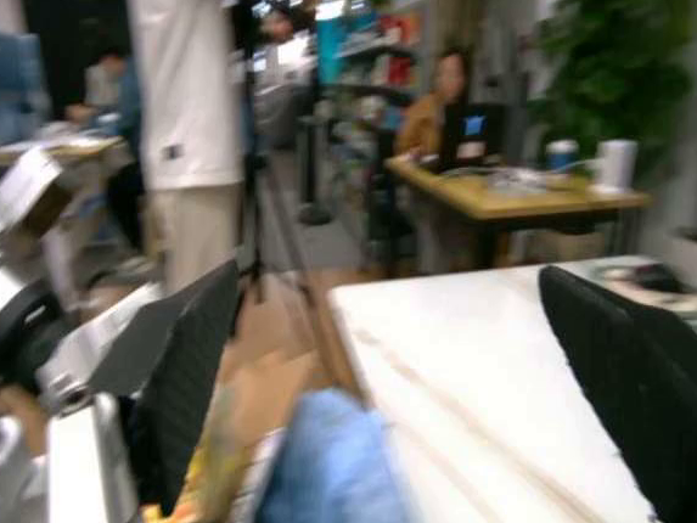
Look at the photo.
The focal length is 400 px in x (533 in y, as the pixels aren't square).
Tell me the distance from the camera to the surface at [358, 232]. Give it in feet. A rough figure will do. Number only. 11
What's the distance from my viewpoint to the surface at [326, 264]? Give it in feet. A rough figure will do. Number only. 10
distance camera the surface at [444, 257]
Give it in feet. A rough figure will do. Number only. 7
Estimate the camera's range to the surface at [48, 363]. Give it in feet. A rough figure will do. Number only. 1
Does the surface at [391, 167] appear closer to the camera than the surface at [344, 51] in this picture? Yes
